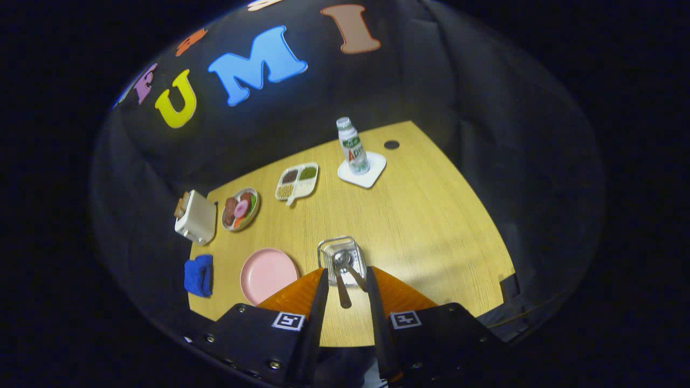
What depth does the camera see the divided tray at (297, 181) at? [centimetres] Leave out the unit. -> 60.3
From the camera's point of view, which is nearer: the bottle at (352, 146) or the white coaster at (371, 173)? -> bottle
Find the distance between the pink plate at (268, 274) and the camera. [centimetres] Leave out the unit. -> 40.2
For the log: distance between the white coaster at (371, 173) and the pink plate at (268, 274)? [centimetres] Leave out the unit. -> 45.2
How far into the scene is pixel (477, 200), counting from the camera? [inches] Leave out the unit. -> 14.8
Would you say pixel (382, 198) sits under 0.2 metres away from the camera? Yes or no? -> no
